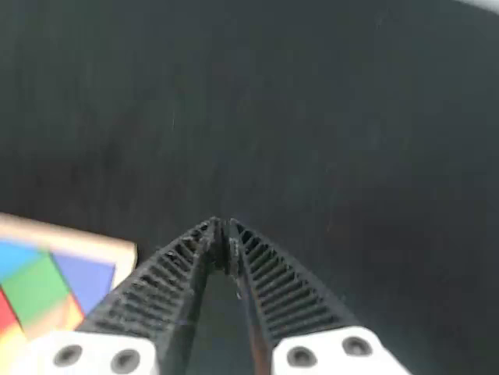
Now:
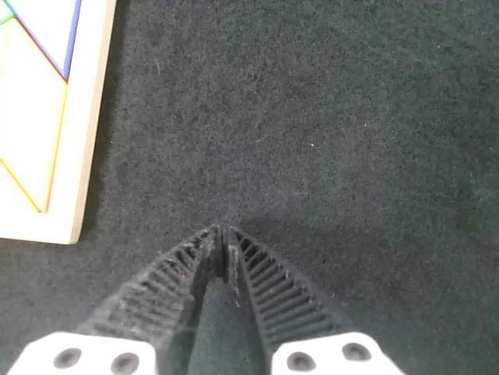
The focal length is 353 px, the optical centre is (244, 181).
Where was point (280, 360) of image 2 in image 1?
on the gripper
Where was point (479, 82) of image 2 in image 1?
hidden
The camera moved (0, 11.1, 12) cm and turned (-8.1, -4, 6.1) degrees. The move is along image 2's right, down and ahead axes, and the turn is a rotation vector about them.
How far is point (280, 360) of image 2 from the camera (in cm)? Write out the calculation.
Same point in image 1: it moves with the camera, so can't triangulate
Depth ≈ 7.4 cm
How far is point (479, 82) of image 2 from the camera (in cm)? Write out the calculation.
Same point in image 1: hidden, so can't triangulate
Depth ≈ 14.4 cm
